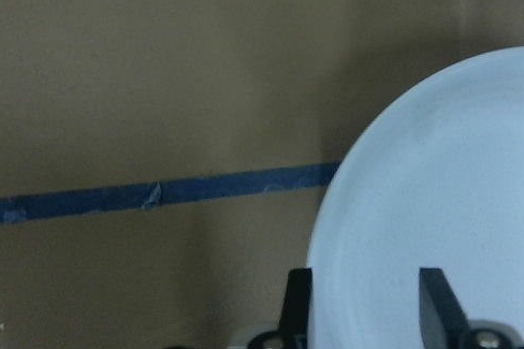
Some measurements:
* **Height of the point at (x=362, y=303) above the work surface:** 0.019 m.
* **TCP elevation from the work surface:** 0.068 m.
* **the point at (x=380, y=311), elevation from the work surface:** 0.017 m.
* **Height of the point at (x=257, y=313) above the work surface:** 0.000 m.
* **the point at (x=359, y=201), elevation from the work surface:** 0.016 m.
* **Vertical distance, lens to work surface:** 0.210 m.
